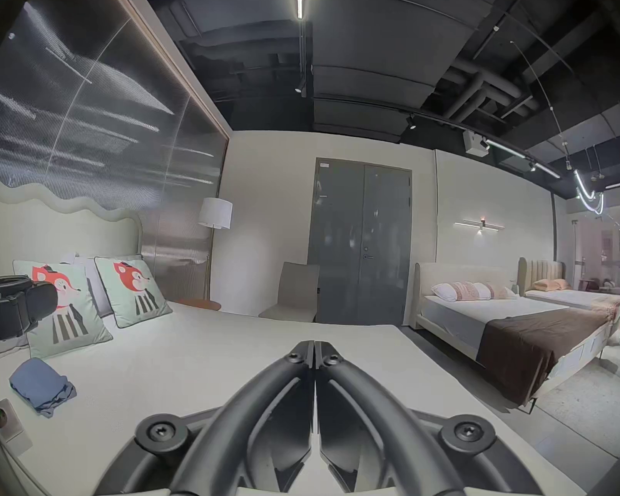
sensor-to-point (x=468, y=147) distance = 2.9 m
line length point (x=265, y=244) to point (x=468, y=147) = 3.7 m
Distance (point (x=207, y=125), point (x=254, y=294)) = 2.3 m
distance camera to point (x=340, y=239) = 2.9 m
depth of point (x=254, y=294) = 2.9 m
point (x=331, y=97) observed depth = 2.2 m
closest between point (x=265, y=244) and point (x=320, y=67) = point (x=320, y=67)
